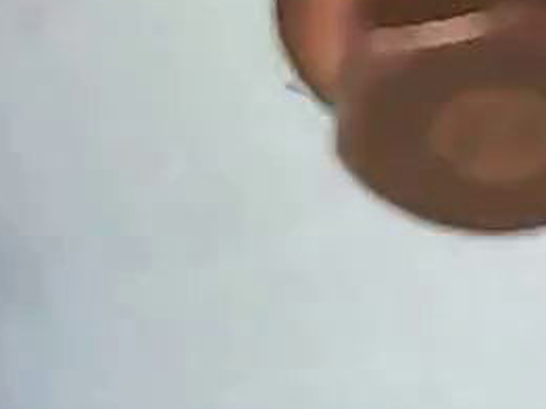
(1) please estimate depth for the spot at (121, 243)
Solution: 29.5 centimetres
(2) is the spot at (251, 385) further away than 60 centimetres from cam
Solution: no
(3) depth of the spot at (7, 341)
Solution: 29.3 centimetres
